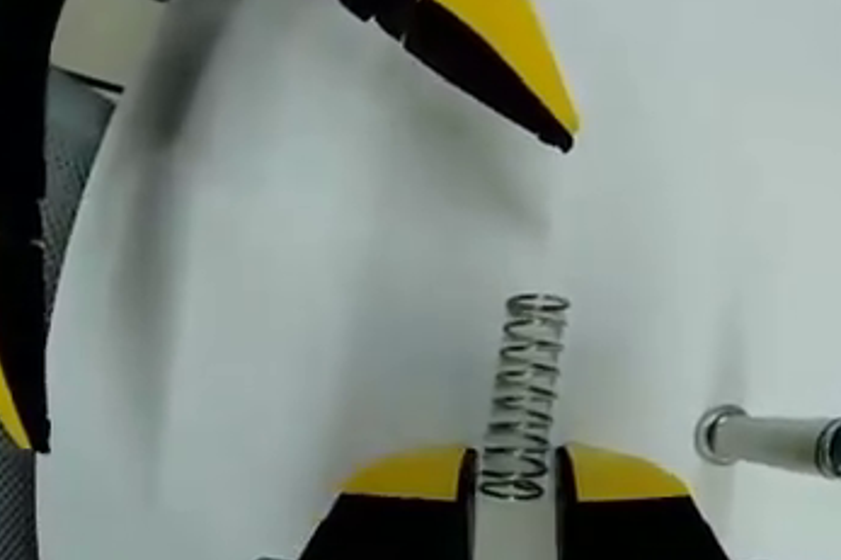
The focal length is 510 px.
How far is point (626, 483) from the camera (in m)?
0.087
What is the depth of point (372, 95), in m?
0.155
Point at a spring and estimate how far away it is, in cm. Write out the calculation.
Pixel: (527, 384)
Endpoints: (494, 393), (556, 401)
Size in the image = √((556 - 494)² + (401 - 393)²) = 63 px
Real size ≈ 1.6 cm
Depth = focal length · real size / size in the image = 510 · 1.6 / 63 = 13.0 cm
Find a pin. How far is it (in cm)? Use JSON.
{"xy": [786, 440], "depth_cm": 8.4}
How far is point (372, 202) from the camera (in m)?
0.143
